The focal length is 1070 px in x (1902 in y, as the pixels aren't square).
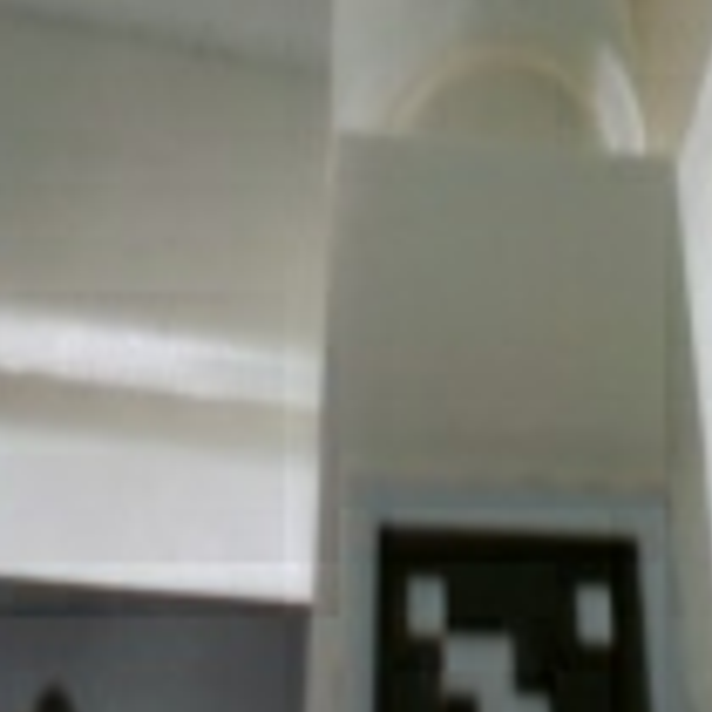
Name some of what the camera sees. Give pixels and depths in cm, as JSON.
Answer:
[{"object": "leg", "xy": [518, 498], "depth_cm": 8.3}]

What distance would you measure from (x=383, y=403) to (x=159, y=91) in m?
0.061

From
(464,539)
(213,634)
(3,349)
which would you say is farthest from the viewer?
(213,634)

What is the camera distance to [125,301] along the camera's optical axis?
4.92 inches

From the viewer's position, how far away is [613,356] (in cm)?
8.8

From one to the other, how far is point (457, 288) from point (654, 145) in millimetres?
35

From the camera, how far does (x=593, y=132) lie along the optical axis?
10.3cm

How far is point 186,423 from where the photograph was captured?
135 mm

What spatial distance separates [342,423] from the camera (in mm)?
85

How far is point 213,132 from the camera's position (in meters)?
0.135

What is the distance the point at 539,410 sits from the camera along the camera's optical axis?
86 mm

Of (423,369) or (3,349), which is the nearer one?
(423,369)

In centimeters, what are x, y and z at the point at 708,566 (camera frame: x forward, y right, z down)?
(8.2, 2.8, 0.9)

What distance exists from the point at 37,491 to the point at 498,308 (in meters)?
0.073

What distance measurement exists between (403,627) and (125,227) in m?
0.061

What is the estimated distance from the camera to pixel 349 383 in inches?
3.40

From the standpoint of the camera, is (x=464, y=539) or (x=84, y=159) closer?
(x=464, y=539)

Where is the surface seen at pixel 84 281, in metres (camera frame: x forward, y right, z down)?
(0.125, -0.031, -0.005)
